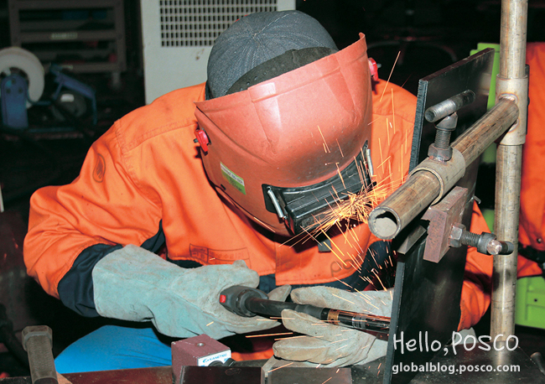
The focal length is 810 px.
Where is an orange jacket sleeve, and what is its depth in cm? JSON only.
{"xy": [85, 214], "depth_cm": 139.3}
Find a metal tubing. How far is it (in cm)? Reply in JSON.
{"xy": [430, 182], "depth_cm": 86.4}
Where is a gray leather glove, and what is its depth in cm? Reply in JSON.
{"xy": [174, 293], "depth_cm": 125.1}
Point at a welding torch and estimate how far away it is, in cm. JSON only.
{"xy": [275, 308], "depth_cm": 115.4}
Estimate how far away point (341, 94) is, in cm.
109.3
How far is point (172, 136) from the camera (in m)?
1.391
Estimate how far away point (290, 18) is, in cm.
119.2
